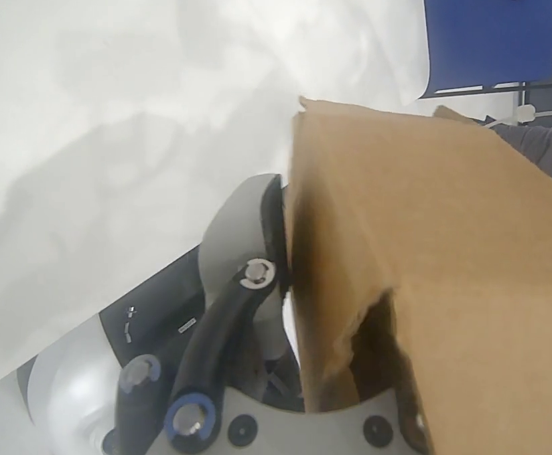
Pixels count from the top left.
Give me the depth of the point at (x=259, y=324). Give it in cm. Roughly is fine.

9 centimetres.

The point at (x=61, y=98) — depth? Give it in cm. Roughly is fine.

20 centimetres.

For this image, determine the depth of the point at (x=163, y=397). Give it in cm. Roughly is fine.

7 centimetres.

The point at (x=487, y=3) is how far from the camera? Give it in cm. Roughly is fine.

45 centimetres.

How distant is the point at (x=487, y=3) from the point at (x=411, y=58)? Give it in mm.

160 millimetres.

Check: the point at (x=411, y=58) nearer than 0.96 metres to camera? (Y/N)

Y.

